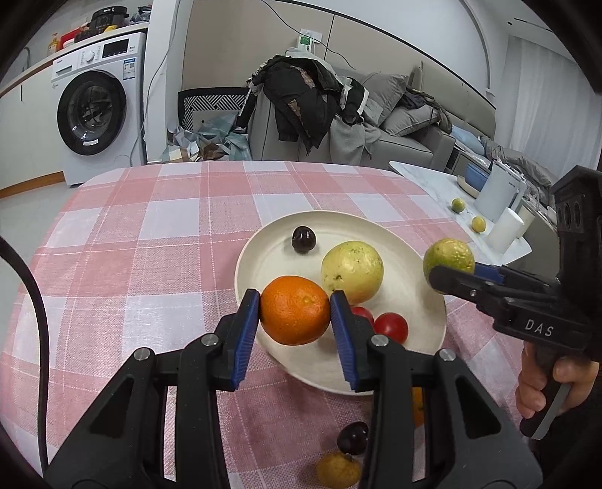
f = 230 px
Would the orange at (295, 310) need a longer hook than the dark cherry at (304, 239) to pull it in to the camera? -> No.
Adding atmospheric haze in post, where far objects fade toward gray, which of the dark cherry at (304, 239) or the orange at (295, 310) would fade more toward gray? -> The dark cherry.
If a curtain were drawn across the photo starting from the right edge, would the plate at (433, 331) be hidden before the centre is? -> Yes.
